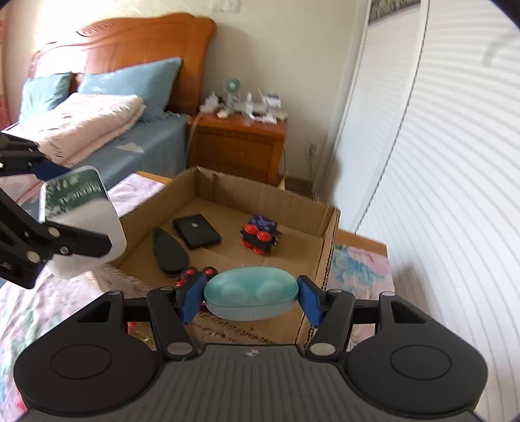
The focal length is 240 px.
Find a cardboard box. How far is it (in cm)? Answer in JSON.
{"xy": [226, 200], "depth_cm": 41.8}
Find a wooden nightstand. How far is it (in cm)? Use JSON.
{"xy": [239, 145], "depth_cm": 112.8}
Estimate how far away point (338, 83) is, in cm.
119.7
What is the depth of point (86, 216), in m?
0.132
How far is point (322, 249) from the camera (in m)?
0.365
